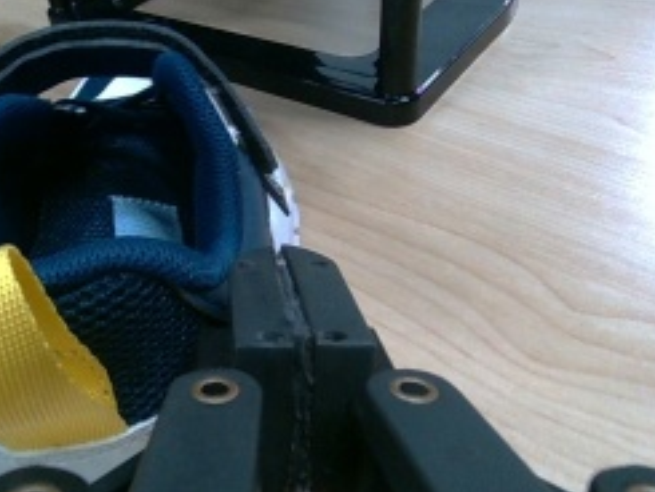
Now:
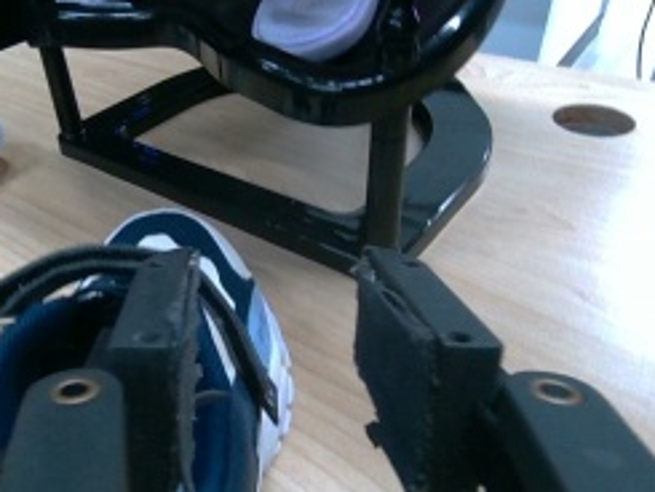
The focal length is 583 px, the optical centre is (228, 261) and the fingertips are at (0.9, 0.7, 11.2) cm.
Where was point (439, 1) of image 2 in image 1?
out of view
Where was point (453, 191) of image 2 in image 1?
[476, 30]
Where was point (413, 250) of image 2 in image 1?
[433, 88]
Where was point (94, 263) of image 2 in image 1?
[65, 46]
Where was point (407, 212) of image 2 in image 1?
[426, 52]
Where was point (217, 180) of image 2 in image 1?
[218, 38]
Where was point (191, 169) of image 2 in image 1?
[189, 30]
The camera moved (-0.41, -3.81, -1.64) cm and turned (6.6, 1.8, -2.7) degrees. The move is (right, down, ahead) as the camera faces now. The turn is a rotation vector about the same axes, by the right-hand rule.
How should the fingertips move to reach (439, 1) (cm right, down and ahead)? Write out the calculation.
In image 1: out of view, so can't triangulate
Estimated depth ≈ 23.5 cm
Right of the camera ≈ 8.6 cm
Down from the camera ≈ -10.6 cm
Offset = (right, down, depth) - fingertips = (8.6, -10.6, 23.5) - (0.9, 0.7, 11.2) = (7.7, -11.3, 12.3) cm
Between the fingers? no
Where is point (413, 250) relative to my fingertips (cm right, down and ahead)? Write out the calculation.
In image 1: (433, 88)
Lens distortion: small
Corrected for the turn = (433, 88) rotated by (-6.6, -1.8, 2.7) degrees = (414, 169)
Parallax in y = 169 - 250 = -81 px
Pixels from centre = 169 - 261 = -92 px
Depth = (focal length · move down - pixels from centre · move ahead) / parallax = (583 · (-3.81) - (-92) · (-1.64)) / (-81) = (-2221.23 - 150.88) / (-81) = -2372.11 / (-81) = 29.3 cm
Right of the camera = (x - centre x) · depth / focal length = (413 - 228) · 29.3 / 583 = 9.3 cm
Down from the camera = (y - centre y) · depth / focal length = (250 - 261) · 29.3 / 583 = -0.6 cm
Offset = (right, down, depth) - fingertips = (9.3, -0.6, 29.3) - (0.9, 0.7, 11.2) = (8.4, -1.3, 18.1) cm
Between the fingers? no
